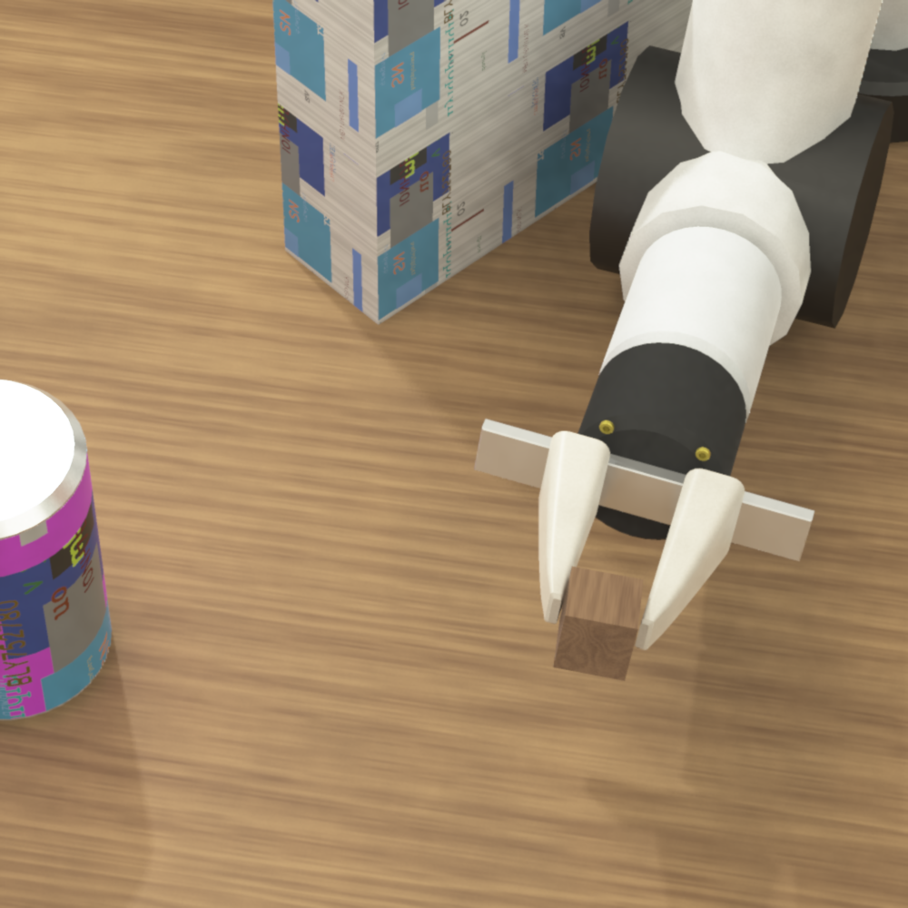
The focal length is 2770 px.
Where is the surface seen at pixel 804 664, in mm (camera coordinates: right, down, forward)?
(130, 78, 1026)

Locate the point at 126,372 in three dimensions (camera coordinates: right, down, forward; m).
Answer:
(-0.132, -0.033, 1.119)

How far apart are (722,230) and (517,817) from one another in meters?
0.23

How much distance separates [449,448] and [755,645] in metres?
0.15

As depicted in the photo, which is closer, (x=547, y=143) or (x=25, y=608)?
(x=25, y=608)

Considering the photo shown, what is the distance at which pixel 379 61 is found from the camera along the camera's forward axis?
1.03 meters

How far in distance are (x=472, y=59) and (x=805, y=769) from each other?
0.991ft

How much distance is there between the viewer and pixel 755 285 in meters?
1.02

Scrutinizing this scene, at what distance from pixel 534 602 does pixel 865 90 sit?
0.966ft

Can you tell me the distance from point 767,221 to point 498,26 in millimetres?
133

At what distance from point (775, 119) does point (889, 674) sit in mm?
213

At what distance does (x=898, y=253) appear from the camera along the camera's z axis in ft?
3.83

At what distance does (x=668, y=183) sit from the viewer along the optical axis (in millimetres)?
1058

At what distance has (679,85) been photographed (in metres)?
1.07

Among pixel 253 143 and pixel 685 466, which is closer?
pixel 685 466

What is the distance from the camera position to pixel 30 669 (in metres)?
0.98

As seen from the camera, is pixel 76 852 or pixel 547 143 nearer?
pixel 76 852

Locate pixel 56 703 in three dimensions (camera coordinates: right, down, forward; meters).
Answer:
(-0.144, 0.090, 1.003)

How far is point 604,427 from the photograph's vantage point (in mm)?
948

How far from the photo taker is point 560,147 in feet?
3.80

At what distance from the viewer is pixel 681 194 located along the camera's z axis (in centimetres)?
104.4
